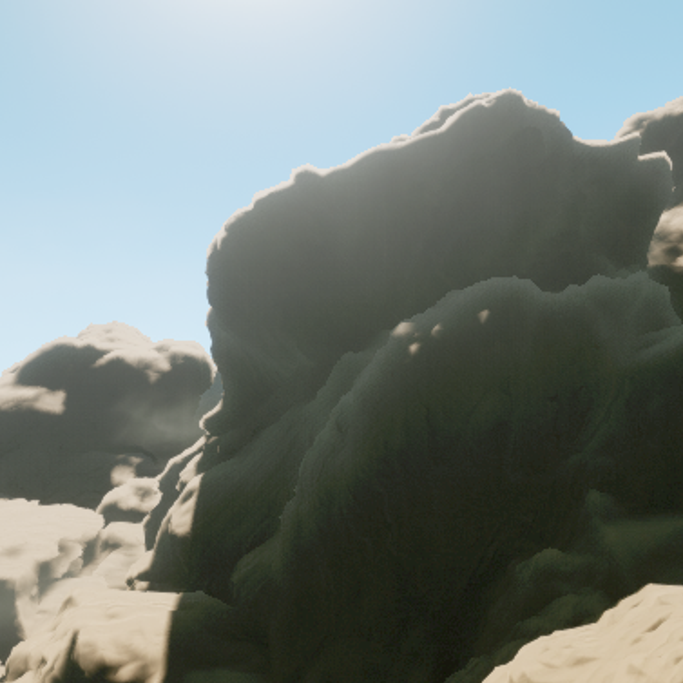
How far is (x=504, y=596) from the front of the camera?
26537mm

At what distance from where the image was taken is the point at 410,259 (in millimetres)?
49549

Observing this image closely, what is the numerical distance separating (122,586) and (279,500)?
46400 millimetres

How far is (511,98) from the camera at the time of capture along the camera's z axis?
2039 inches

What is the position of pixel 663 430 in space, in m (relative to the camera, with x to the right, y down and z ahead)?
(16.88, 4.63, 28.18)

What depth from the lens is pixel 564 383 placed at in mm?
29472

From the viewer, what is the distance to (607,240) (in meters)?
56.8

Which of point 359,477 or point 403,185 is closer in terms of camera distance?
point 359,477

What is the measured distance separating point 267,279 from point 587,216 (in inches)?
1276

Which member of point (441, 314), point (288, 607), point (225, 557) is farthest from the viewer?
point (225, 557)

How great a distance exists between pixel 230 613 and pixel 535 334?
26.2 metres

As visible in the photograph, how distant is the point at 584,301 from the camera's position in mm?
31949

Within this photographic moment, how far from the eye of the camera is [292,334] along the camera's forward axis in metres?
54.2

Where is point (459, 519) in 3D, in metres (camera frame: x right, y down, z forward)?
(6.43, 9.46, 30.54)

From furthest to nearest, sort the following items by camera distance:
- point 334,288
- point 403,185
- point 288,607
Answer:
1. point 334,288
2. point 403,185
3. point 288,607

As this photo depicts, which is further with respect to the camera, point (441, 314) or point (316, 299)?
point (316, 299)

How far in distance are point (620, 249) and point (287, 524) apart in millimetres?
43802

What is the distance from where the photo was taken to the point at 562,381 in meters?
29.5

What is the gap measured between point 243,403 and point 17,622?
116 feet

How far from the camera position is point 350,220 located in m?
53.3

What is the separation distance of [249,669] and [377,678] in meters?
9.03

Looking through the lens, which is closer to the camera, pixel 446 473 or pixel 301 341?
pixel 446 473

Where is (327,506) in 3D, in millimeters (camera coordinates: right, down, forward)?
(-574, 9049, 32611)
